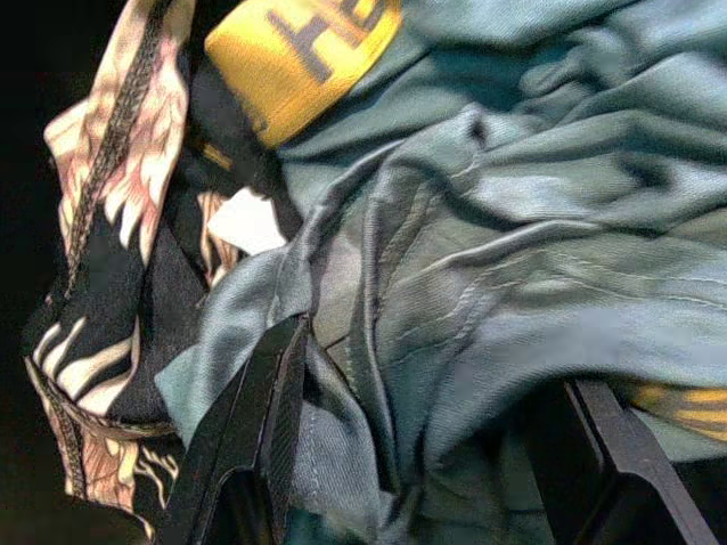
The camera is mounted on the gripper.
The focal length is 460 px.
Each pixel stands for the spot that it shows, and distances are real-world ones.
how far between pixel x=367, y=411 and pixel x=364, y=238
38 millimeters

How far is pixel x=627, y=29 away from pixel x=666, y=127?
22 millimeters

Find the distance between pixel x=367, y=411 and the camera.
99 millimeters

Estimate the camera's range to pixel x=663, y=255.
90 millimeters

I need to know: is pixel x=245, y=179 nearer the camera than pixel x=364, y=238 is?
no

How far away does pixel x=549, y=210 sit from the point where this was shot?
96 millimeters

What distance is pixel x=627, y=29 from the camera at?
93 millimeters

